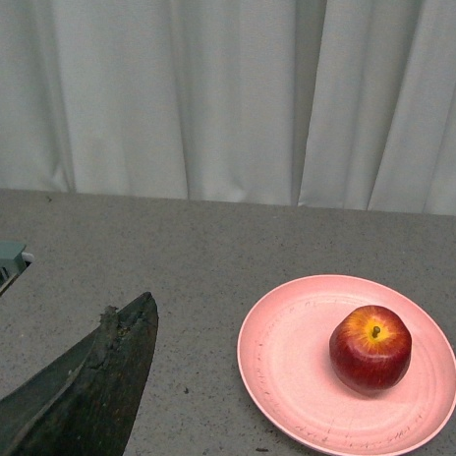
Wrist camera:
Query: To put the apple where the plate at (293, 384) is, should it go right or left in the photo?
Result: left
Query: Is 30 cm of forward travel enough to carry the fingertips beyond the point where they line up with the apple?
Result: yes
